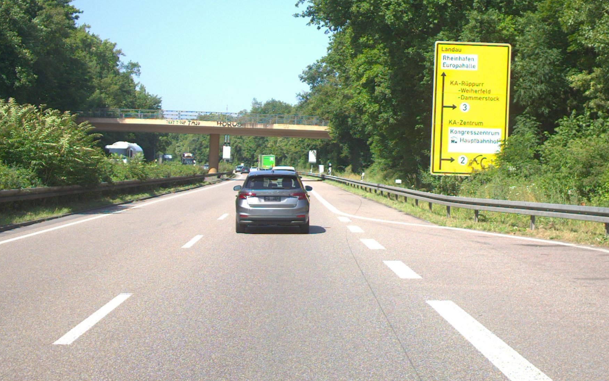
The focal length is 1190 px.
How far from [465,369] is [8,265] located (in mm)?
10307

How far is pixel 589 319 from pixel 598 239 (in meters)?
12.9

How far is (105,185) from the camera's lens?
1711 inches

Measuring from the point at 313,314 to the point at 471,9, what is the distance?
43.1 meters

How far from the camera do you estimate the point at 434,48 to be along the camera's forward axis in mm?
50417

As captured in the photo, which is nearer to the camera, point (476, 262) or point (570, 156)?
point (476, 262)

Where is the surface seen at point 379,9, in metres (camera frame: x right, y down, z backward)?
(3.21, -7.62, -50.41)

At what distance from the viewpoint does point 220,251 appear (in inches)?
840

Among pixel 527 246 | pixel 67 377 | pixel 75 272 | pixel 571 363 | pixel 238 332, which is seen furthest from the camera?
pixel 527 246

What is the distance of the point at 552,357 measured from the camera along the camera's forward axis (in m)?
9.74

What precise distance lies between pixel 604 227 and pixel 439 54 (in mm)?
23853

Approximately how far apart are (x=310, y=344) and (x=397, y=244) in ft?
43.4

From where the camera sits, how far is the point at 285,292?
14455mm

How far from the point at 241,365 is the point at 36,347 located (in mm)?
1961

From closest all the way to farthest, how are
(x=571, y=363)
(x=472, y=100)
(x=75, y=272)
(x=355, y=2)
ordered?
(x=571, y=363), (x=75, y=272), (x=472, y=100), (x=355, y=2)

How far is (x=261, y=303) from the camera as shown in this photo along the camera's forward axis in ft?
43.3

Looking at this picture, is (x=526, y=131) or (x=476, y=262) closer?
(x=476, y=262)

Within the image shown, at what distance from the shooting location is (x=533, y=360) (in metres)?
9.51

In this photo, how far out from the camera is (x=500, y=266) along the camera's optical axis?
18517mm

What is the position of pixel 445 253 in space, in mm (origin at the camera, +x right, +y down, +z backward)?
(2520, 1116, -21270)

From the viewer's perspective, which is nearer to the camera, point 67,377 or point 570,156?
point 67,377

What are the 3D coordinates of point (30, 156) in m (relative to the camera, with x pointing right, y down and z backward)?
(-8.08, -0.99, -35.00)

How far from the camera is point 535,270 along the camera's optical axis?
58.6 feet
